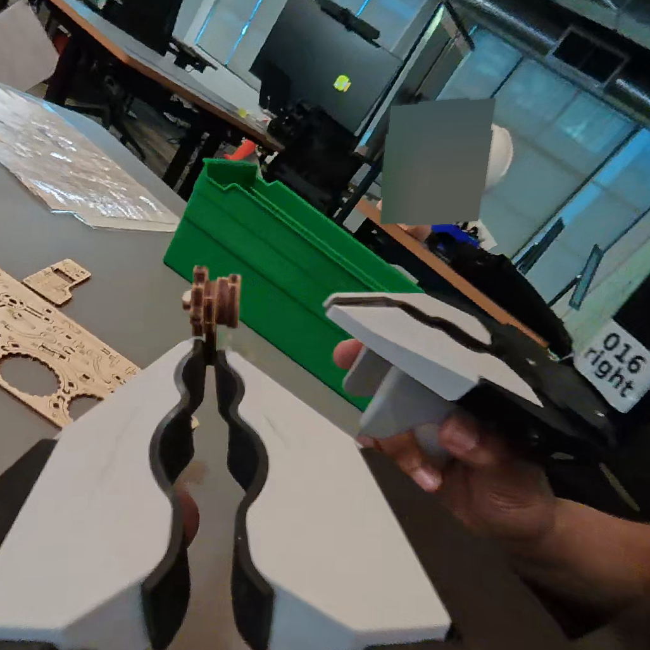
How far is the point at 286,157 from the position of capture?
3.458 metres

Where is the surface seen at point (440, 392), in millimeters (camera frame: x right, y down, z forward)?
(43, 29, 218)

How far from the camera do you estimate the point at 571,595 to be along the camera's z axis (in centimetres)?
33.2

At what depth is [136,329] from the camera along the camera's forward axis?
35.6 centimetres

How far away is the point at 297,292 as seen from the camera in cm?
48.3

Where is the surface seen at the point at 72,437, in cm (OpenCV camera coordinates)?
(-4.7, 2.1, 8.6)

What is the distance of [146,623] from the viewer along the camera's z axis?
6.1cm

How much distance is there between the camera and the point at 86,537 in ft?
0.218

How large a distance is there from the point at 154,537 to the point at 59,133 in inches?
26.57

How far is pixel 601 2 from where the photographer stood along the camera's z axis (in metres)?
4.828

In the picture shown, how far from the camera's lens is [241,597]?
7.1cm

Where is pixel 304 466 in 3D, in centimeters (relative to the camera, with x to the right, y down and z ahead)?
(-0.4, 2.5, 8.8)

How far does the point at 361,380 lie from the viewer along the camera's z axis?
10.27 inches
